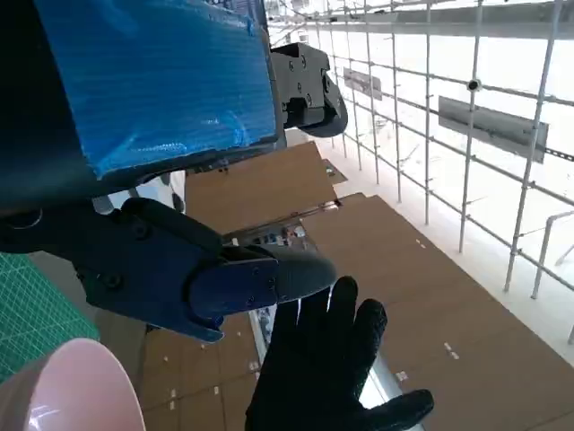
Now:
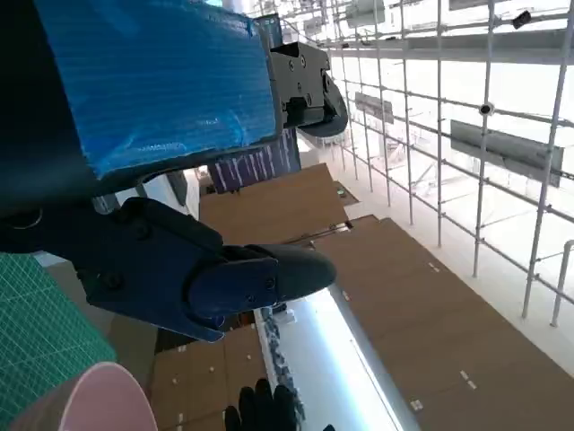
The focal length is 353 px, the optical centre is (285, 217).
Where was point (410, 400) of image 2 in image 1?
[395, 371]
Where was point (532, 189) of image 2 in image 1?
[517, 165]
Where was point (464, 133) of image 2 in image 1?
[451, 109]
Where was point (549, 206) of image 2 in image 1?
[533, 182]
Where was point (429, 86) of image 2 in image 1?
[417, 62]
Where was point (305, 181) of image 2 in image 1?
[293, 160]
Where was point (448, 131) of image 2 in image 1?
[436, 108]
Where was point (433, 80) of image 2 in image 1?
[422, 55]
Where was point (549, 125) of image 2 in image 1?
[535, 101]
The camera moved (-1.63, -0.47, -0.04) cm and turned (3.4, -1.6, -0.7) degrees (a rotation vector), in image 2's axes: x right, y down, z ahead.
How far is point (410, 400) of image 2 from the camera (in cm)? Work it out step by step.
In image 1: (395, 371)
Lens distortion: small
Without the rotation = (395, 371) rotated by (-3.4, 1.6, 0.7) degrees = (407, 400)
Disparity in x = 407 - 410 = -3 px, too small to triangulate
Depth ~ 198.5 cm
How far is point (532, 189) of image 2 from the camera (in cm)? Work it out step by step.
In image 1: (517, 165)
Lens distortion: small
Without the rotation = (517, 165) rotated by (-3.4, 1.6, 0.7) degrees = (530, 188)
Disparity in x = 530 - 532 = -2 px, too small to triangulate
Depth ~ 269.2 cm
